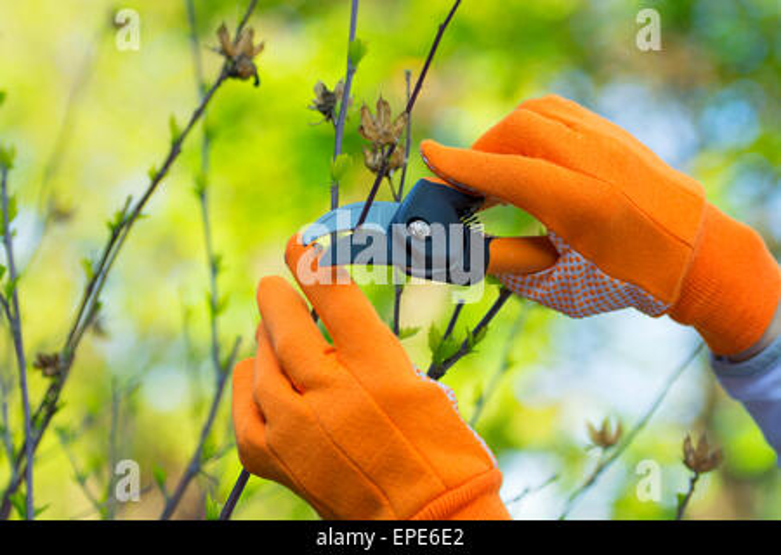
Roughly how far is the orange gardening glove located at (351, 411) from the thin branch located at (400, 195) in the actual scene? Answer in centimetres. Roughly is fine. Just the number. 12
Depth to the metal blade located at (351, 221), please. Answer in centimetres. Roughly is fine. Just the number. 53
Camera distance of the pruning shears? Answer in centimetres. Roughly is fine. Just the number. 53
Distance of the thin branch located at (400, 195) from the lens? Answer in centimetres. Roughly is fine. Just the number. 56
